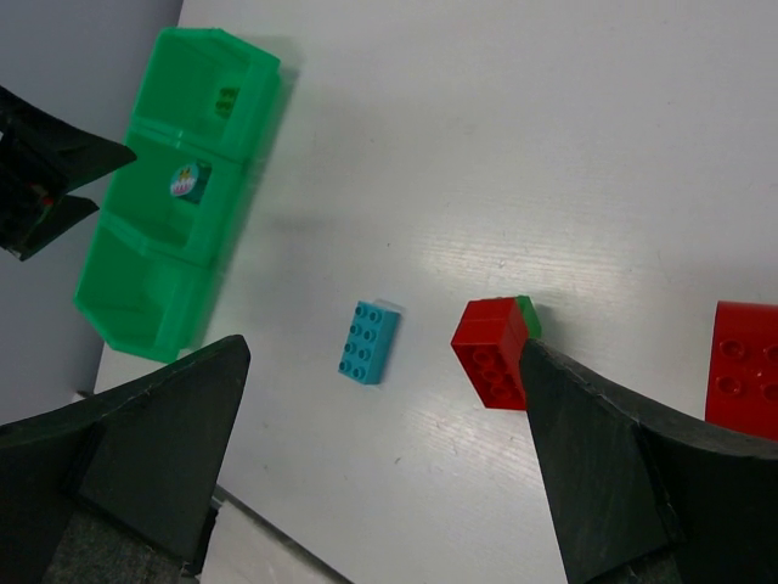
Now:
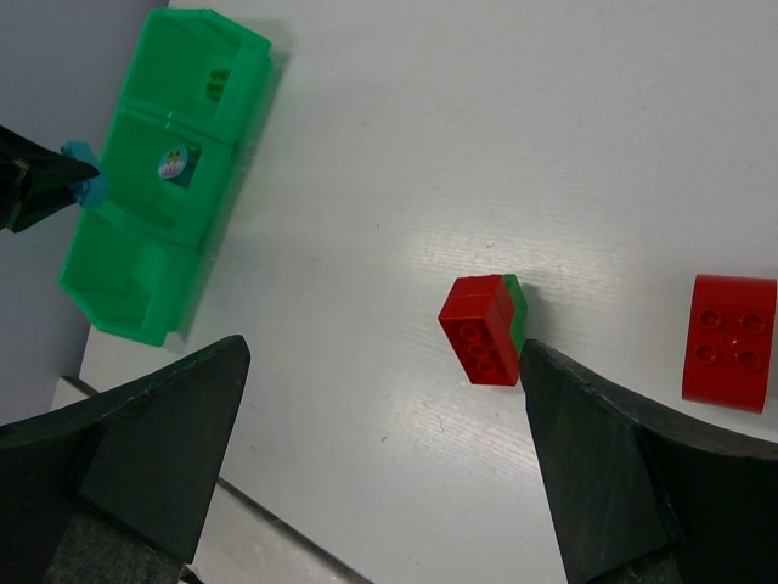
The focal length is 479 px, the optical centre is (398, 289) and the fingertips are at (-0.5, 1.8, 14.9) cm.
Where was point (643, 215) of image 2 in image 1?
[661, 236]
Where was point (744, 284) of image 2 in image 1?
[769, 312]
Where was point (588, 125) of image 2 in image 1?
[604, 141]
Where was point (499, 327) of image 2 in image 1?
[512, 352]
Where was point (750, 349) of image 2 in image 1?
[775, 382]
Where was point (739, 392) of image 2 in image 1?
[765, 426]
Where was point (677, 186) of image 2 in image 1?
[696, 206]
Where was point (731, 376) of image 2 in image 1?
[756, 409]
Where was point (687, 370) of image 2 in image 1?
[709, 402]
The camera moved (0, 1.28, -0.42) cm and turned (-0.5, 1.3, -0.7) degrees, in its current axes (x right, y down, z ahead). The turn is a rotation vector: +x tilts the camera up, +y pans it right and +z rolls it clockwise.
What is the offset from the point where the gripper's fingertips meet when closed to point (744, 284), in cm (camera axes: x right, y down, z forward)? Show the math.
In image 1: (769, 312)
Lens distortion: small
With the camera's turn undone = (769, 312) rotated by (0.5, -1.3, 0.7) degrees = (751, 312)
Parallax in y = 312 - 284 = 28 px
Pixels from centre = 312 - 289 = 23 px
Depth = (focal length × move down - pixels from centre × move ahead) / parallax = (479 × 1.28 - 23 × (-0.42)) / 28 = (613.12 - (-9.66)) / 28 = 622.78 / 28 = 22.2 cm
Right of the camera ≈ 16.3 cm
Down from the camera ≈ -0.3 cm
From the fingertips = (right, down, depth) - fingertips = (16.3, -0.3, 22.2) - (-0.5, 1.8, 14.9) = (16.8, -2.1, 7.3) cm
Is that point where the fingertips would close? no
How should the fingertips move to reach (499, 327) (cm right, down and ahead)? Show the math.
In image 1: (512, 352)
Lens distortion: small
With the camera's turn undone = (512, 352) rotated by (0.5, -1.3, 0.7) degrees = (500, 349)
Parallax in y = 349 - 327 = 22 px
Pixels from centre = 349 - 289 = 60 px
Depth = (focal length × move down - pixels from centre × move ahead) / parallax = (479 × 1.28 - 60 × (-0.42)) / 22 = (613.12 - (-25.2)) / 22 = 638.32 / 22 = 29.0 cm
Right of the camera = (x - centre x) × depth / focal length = (499 - 398) × 29.0 / 479 = 6.1 cm
Down from the camera = (y - centre y) × depth / focal length = (327 - 289) × 29.0 / 479 = 2.3 cm
From the fingertips = (right, down, depth) - fingertips = (6.1, 2.3, 29.0) - (-0.5, 1.8, 14.9) = (6.6, 0.5, 14.1) cm
Is that point where the fingertips would close? no
